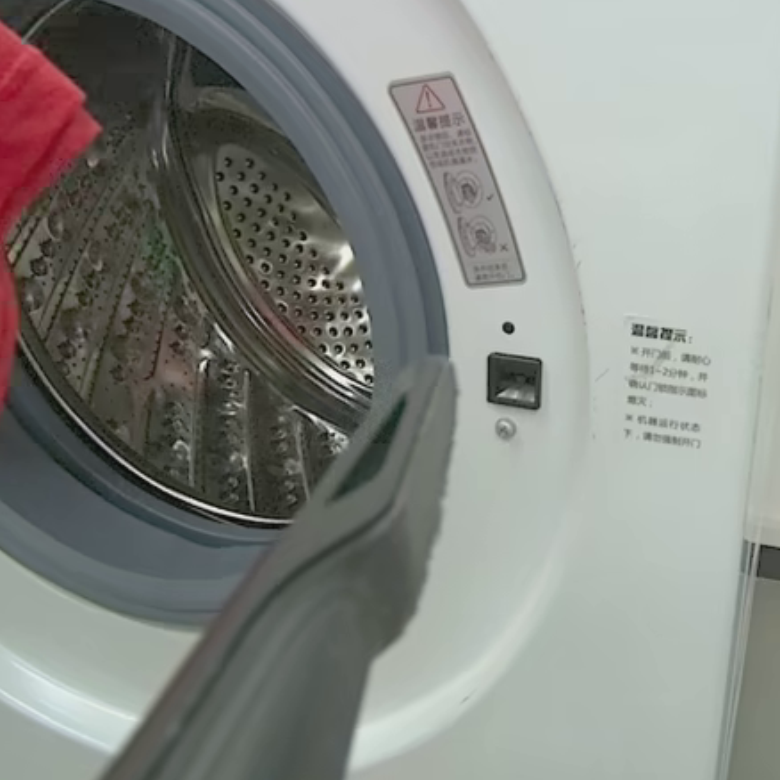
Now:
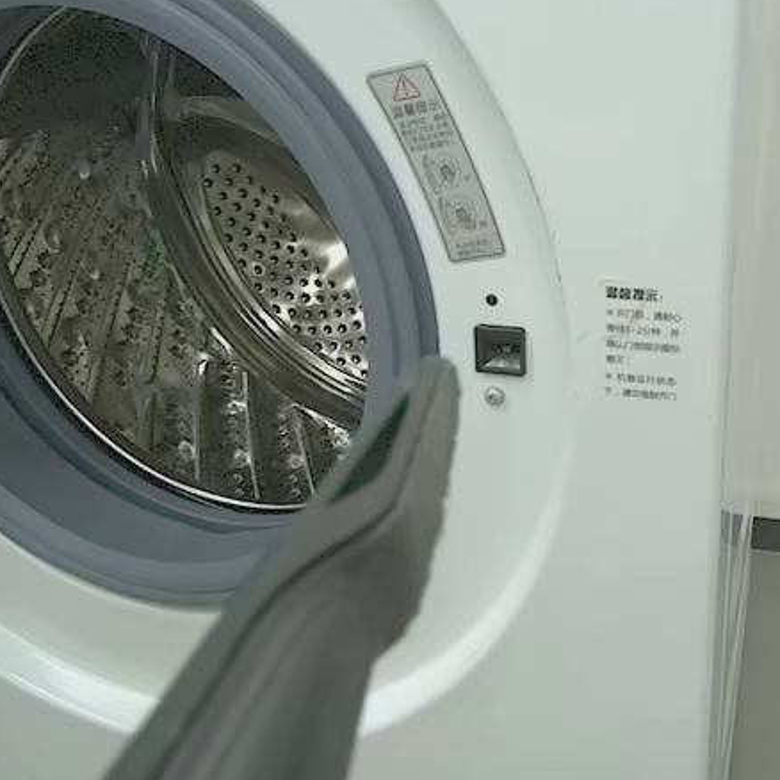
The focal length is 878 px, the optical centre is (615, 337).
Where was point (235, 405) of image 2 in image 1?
[235, 405]
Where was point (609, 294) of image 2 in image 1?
[635, 332]
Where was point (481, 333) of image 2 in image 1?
[495, 362]
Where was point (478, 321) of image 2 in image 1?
[492, 349]
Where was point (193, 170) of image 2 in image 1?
[204, 162]
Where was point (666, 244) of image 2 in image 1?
[699, 284]
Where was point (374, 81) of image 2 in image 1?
[396, 90]
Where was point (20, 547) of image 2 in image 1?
[3, 551]
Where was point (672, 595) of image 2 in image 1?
[682, 648]
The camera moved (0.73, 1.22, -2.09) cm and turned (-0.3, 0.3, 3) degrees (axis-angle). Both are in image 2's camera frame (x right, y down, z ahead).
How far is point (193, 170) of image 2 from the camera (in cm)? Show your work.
In image 1: (204, 162)
Lens distortion: small
Without the rotation = (204, 162) rotated by (0.3, -0.3, -3) degrees = (189, 179)
Disparity in y = 179 - 170 = 9 px, too small to triangulate
Depth ≈ 83.7 cm
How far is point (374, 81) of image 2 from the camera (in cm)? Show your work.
In image 1: (396, 90)
Lens distortion: small
Without the rotation = (396, 90) rotated by (0.3, -0.3, -3) degrees = (378, 97)
Disparity in y = 97 - 81 = 16 px
Pixels from centre = 97 - 337 = -240 px
Depth = (focal length × move down - pixels from centre × move ahead) / disparity = (878 × 1.22 - (-240) × (-2.09)) / 16 = (1071.16 - 501.6) / 16 = 569.56 / 16 = 35.6 cm
